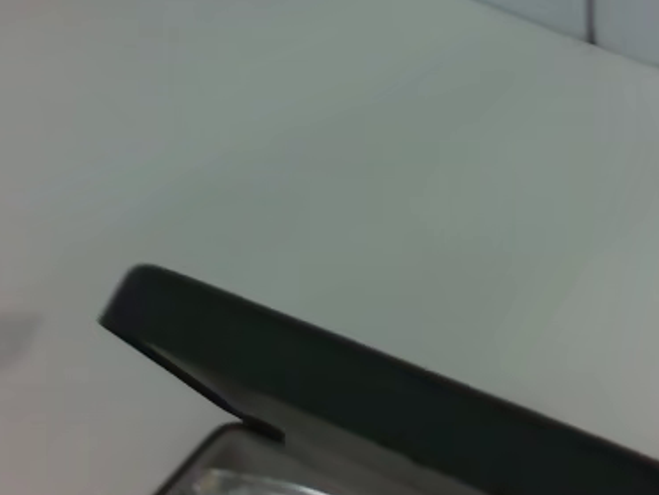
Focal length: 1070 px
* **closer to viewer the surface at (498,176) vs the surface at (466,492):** The surface at (466,492)
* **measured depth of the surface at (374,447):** 8.0 inches
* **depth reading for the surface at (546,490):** 7.0 inches
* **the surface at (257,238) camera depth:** 14.7 inches
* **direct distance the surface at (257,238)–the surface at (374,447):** 7.0 inches
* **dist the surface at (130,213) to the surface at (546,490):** 9.8 inches
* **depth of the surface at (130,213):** 15.6 inches
